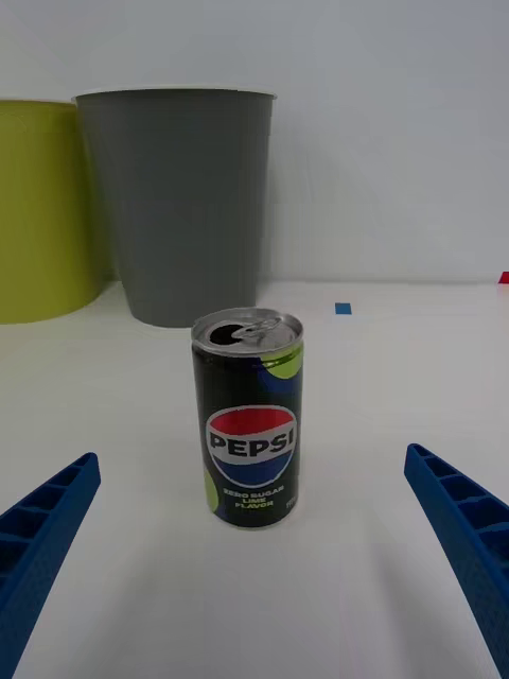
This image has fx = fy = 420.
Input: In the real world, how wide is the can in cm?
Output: 4.8 centimetres
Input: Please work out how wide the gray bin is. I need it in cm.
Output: 17.0 centimetres
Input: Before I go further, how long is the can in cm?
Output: 11.3 centimetres
